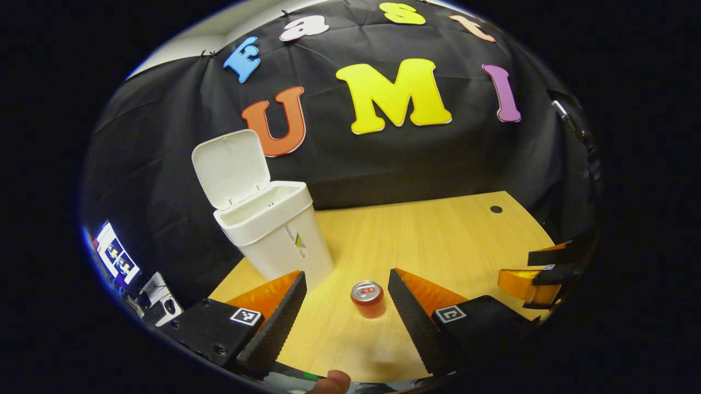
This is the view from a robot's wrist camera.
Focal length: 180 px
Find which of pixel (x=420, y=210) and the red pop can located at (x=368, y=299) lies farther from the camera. pixel (x=420, y=210)
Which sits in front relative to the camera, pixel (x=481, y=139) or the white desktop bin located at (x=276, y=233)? white desktop bin located at (x=276, y=233)
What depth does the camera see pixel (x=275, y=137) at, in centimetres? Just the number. 57.3
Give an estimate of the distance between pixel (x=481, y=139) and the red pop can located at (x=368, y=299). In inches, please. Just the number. 25.3
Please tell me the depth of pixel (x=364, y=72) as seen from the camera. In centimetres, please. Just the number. 42.1
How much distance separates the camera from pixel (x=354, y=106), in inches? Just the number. 19.2
